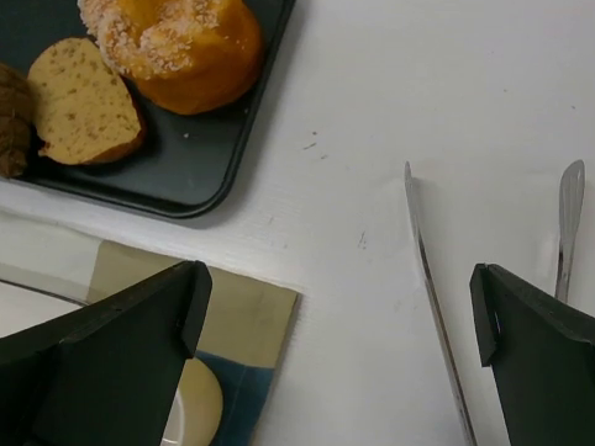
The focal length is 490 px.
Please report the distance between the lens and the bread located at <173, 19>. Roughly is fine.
around 330 millimetres

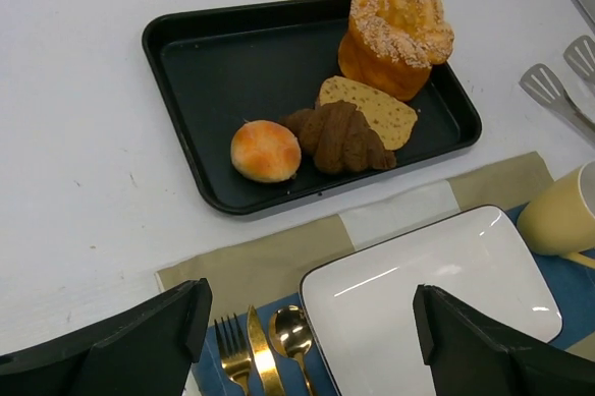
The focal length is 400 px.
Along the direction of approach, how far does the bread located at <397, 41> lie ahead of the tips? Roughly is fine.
around 344 millimetres

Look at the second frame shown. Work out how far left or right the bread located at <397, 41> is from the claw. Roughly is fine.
77 millimetres to the right

